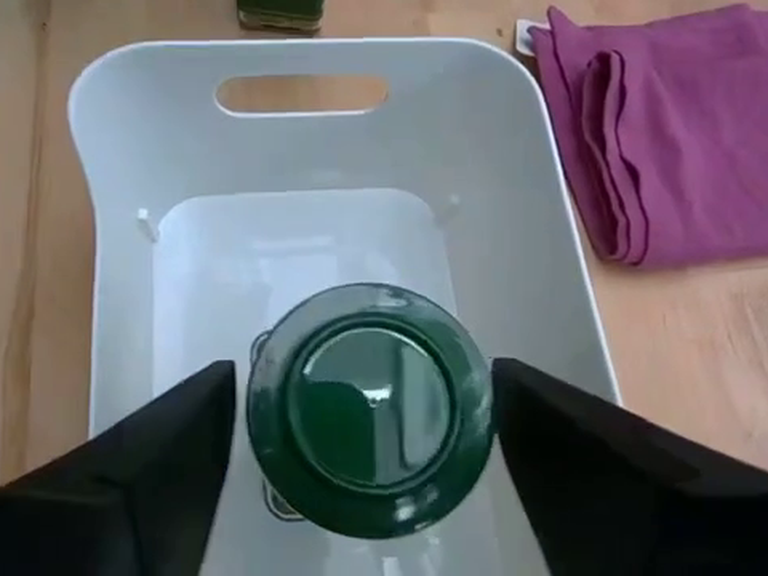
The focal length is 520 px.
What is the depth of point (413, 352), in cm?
9.1
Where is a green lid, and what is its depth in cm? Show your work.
Location: (370, 399)
Edge pixels: (370, 285), (370, 536)
Apparent size = 536 - 285 = 251 px
Physical size ≈ 4.3 cm
Distance = focal length × physical size / apparent size = 520 × 4.3 / 251 = 8.9 cm
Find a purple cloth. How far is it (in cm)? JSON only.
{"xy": [687, 95], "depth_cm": 24.3}
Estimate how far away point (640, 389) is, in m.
0.213
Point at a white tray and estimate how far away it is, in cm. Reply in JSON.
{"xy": [264, 208], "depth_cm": 22.4}
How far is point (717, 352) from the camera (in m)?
0.220
